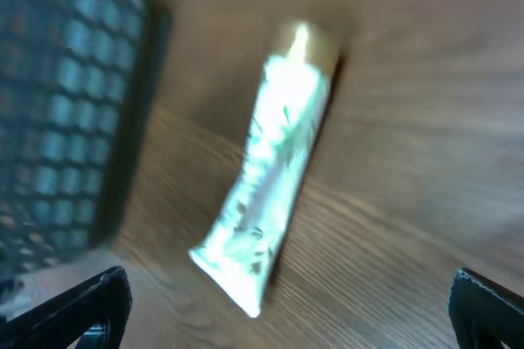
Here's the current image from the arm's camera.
TCP to the tube along tool axis ... 143 mm.
the tube lateral position vs fingertips ... 14 mm left.
